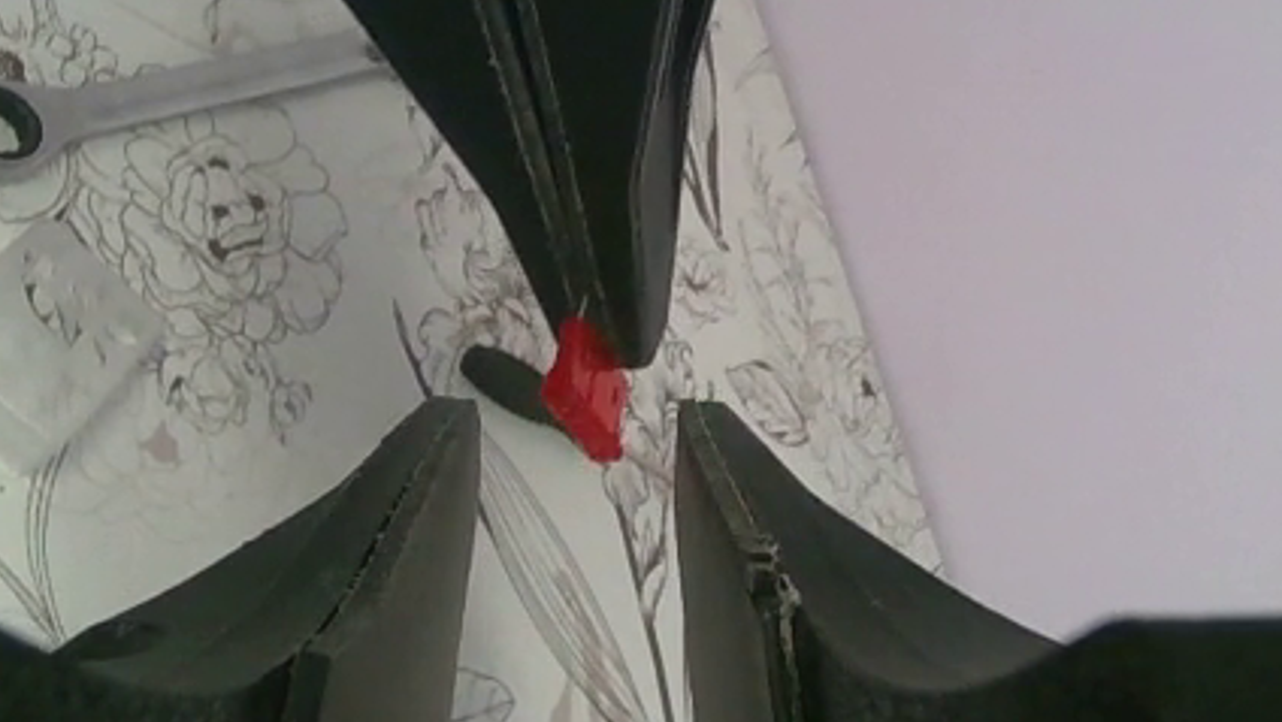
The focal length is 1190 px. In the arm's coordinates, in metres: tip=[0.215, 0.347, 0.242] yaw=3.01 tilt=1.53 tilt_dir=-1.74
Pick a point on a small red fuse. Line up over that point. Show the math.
Small red fuse: at (585, 388)
Going straight down, the gripper lands at: (548, 425)
Error right in the picture ~ 0.004 m
Error up in the picture ~ 0.007 m
Picture right, in the arm's axes = (cos(yaw), sin(yaw)) = (cos(3.01), sin(3.01)) = (-0.991, 0.131)
Picture up, in the arm's axes = (-sin(yaw), cos(yaw)) = (-0.131, -0.991)
Move = error right * picture right + error up * picture up = 0.004 * (-0.991, 0.131) + 0.007 * (-0.131, -0.991) = (-0.005, -0.006) m
Target = tip + move = (0.215, 0.347) + (-0.005, -0.006) = (0.210, 0.341) m
Length of the move = sqrt((-0.005)**2 + (-0.006)**2) = 0.008 m
Lined up to begin with (within 0.02 m)? 0.008 < 0.02, so yes
